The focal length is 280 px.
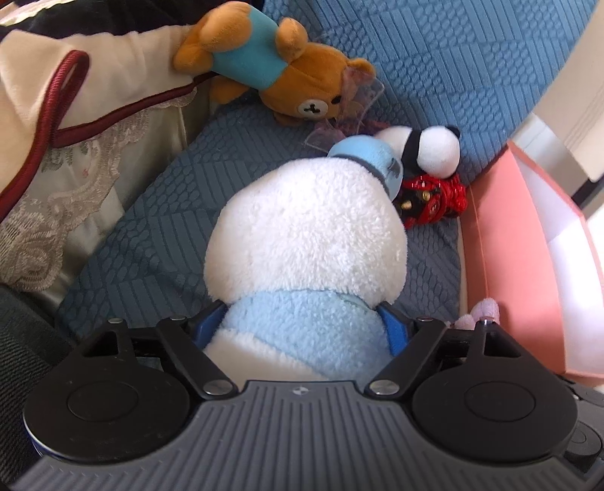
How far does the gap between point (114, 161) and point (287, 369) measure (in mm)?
225

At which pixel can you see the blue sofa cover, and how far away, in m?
(150, 211), 0.248 m

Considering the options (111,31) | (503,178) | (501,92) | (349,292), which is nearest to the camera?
(349,292)

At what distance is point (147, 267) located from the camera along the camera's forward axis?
22.1 cm

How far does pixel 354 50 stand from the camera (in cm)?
30.2

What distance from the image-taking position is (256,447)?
4.2 centimetres

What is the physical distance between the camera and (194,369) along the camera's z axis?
0.219 ft

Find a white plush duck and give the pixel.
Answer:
(305, 230)

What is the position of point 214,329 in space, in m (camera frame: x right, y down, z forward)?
(-0.036, 0.037, 0.108)

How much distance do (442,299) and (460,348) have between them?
238mm

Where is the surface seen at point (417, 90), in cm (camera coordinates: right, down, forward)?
(14.9, -19.0, 31.1)

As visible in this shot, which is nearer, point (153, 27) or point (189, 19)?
point (153, 27)

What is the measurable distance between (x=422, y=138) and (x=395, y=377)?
30.8 centimetres

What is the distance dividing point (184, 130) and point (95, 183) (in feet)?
0.559

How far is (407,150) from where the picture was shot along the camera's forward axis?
1.019ft

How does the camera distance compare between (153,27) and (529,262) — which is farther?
(529,262)

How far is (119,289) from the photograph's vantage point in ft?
0.668

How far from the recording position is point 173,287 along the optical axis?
0.220 meters

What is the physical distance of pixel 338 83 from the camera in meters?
0.283
